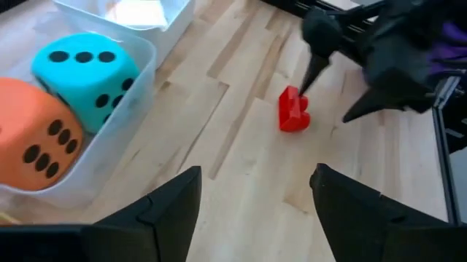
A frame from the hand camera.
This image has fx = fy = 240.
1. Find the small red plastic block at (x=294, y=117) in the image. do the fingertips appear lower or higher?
lower
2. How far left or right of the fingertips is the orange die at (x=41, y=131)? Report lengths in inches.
left 7.0 in
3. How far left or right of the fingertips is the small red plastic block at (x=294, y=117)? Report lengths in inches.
right 2.8 in
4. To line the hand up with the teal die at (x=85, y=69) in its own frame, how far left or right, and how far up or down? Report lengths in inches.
left 6.3 in and up 1.4 in
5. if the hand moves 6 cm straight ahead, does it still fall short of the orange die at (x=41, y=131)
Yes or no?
yes
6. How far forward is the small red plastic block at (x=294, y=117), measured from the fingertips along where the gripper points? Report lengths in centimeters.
21.9 cm
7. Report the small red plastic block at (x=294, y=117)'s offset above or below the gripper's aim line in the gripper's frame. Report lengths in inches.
down 1.4 in
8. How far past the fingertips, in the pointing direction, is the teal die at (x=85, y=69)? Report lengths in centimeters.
14.2 cm
